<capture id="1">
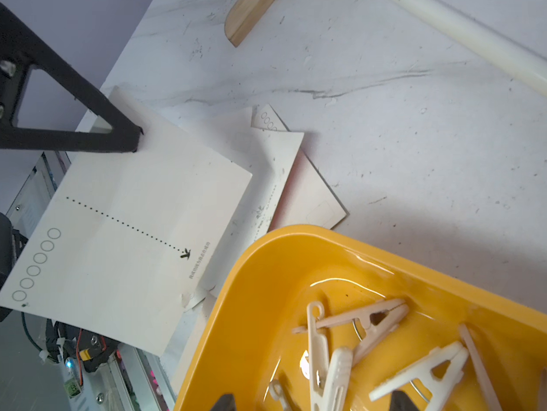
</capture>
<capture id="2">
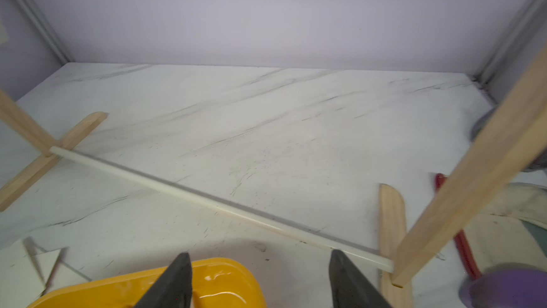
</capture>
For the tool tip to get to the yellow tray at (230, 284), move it 3 cm to the left, 15 cm down and 8 cm forward.
